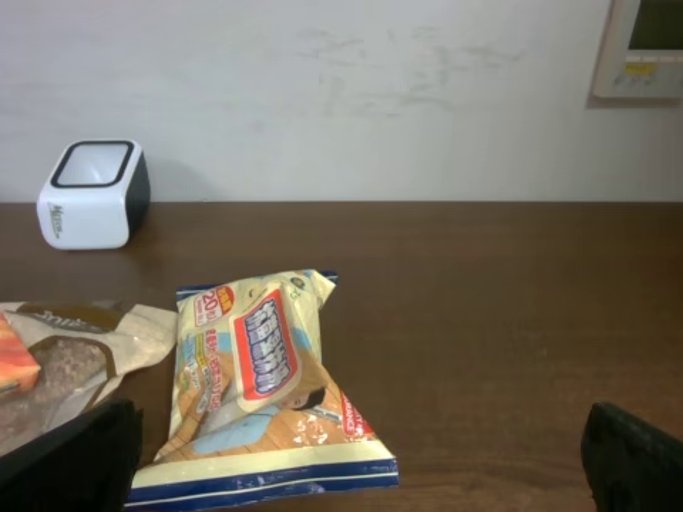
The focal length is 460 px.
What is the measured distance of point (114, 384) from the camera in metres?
0.32

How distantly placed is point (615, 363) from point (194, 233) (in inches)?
17.55

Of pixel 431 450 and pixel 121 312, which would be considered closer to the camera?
pixel 431 450

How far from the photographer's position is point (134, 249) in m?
0.51

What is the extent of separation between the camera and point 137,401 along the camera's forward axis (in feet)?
1.06

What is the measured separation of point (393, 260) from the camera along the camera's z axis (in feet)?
1.61

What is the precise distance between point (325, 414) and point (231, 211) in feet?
1.36

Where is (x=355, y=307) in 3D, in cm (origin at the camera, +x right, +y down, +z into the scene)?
(1.3, 4.7, 41.6)

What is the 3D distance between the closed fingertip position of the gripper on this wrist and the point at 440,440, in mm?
222

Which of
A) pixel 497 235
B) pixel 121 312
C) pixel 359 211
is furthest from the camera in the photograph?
pixel 359 211

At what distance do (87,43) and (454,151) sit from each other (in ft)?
1.51

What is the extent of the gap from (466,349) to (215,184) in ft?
1.33

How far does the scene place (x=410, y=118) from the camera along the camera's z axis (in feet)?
1.91

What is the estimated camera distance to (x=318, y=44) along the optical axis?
540mm

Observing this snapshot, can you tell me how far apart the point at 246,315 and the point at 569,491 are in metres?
0.24

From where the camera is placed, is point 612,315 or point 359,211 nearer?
point 612,315

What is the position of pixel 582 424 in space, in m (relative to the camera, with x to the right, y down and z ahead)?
(0.161, 0.113, 0.300)

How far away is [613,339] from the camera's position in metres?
0.38

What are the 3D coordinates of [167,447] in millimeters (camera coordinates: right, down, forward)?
(-99, 110, 268)

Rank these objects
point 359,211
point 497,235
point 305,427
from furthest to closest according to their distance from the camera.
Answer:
point 359,211 → point 497,235 → point 305,427

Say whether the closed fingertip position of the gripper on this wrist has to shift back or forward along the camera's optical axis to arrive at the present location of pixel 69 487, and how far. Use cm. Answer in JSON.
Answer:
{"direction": "back", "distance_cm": 2.0}

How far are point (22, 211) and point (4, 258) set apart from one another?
135 mm

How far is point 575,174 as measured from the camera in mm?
625

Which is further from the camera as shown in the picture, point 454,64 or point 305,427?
point 454,64

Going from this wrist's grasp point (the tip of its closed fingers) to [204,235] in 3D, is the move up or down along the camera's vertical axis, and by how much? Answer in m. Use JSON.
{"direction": "up", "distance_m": 0.059}

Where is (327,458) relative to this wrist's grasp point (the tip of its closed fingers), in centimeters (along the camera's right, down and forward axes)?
(-1.0, 6.5, 13.3)

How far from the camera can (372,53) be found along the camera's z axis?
1.787ft
